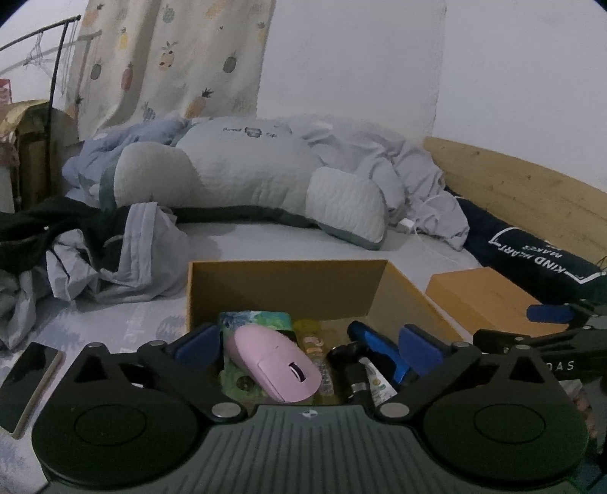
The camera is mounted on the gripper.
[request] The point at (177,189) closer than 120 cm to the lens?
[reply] yep
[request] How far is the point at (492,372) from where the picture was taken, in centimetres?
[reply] 7.4 cm
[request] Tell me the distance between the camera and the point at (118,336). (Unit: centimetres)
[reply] 31.4 cm
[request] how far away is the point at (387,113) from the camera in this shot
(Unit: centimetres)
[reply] 137.8 cm
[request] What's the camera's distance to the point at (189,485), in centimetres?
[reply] 3.5 cm
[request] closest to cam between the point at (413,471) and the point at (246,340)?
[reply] the point at (413,471)
